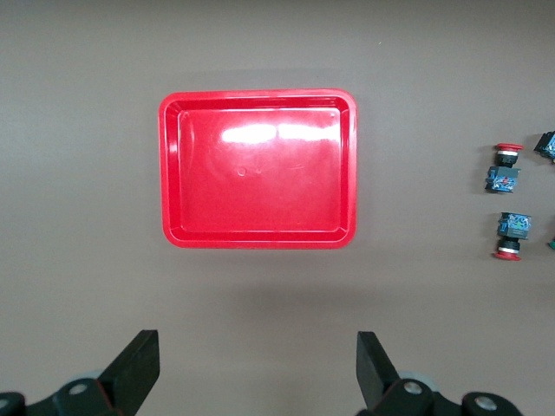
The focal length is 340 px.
<question>Distance between the surface at x=285, y=341 and the surface at x=125, y=151 please
Options: 21.9 centimeters | 196.8 centimeters | 45.5 centimeters | 94.6 centimeters</question>
<answer>45.5 centimeters</answer>
<question>what is distance of the surface at x=191, y=17 to the camera
Options: 34.2 centimeters | 95.8 centimeters | 20.4 centimeters | 57.2 centimeters</question>
<answer>57.2 centimeters</answer>
<question>Where along the depth axis is the surface at x=285, y=341, counting from the camera?
Options: 62.1 centimeters | 98.0 centimeters | 24.9 centimeters | 39.4 centimeters</question>
<answer>62.1 centimeters</answer>
<question>Is the surface at x=466, y=14 in excess of 100 centimeters from the lens?
Options: Yes | No</question>
<answer>No</answer>
<question>distance from camera to the surface at x=125, y=151?
Options: 32.5 centimeters | 60.3 centimeters | 17.6 centimeters</question>
<answer>60.3 centimeters</answer>
<question>How far is the surface at x=473, y=277 from where the picture was taken?
Options: 30.3 centimeters | 221.7 centimeters | 58.9 centimeters | 114.2 centimeters</question>
<answer>58.9 centimeters</answer>
